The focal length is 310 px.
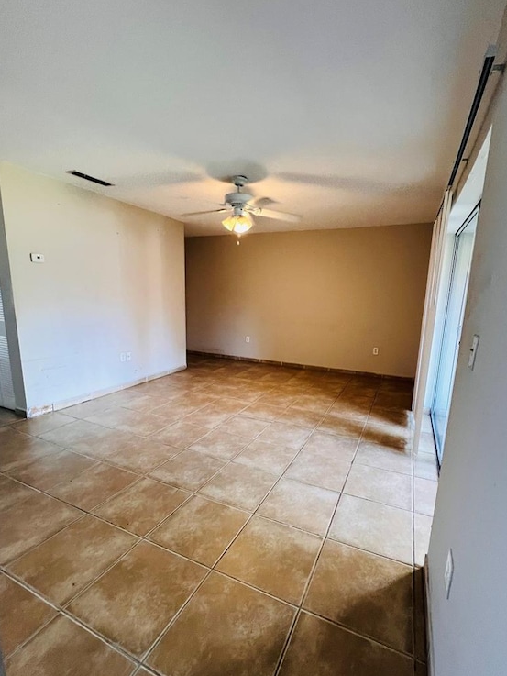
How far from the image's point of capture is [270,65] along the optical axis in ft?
5.29

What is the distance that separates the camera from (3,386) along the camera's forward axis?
11.7ft

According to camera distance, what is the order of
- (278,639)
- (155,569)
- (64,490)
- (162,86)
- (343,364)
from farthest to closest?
(343,364), (64,490), (162,86), (155,569), (278,639)

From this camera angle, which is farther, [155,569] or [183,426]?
[183,426]

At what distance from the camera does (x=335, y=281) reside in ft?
17.7

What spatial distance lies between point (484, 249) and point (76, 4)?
1.84 metres

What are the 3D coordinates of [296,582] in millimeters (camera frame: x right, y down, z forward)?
(214, 1205, 1454)

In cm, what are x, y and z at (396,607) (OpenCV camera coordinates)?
(65, 123, 133)

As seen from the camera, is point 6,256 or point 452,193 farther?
point 6,256

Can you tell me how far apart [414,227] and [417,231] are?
0.07m

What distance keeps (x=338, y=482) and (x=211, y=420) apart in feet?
5.30

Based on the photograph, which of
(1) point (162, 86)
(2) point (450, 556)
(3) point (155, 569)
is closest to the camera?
(2) point (450, 556)

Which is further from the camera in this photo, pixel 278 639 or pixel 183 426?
pixel 183 426

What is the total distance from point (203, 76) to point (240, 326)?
4771mm

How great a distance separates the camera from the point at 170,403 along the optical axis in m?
3.96

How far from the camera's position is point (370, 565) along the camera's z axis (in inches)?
61.1

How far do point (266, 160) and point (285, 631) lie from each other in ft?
9.95

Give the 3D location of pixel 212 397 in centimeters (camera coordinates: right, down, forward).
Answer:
(-55, 83, 424)

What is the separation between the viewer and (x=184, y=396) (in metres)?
4.23

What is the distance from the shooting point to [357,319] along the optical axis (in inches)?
209

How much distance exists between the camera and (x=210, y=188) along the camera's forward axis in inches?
138

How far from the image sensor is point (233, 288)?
633 centimetres

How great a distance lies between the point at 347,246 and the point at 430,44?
390 cm
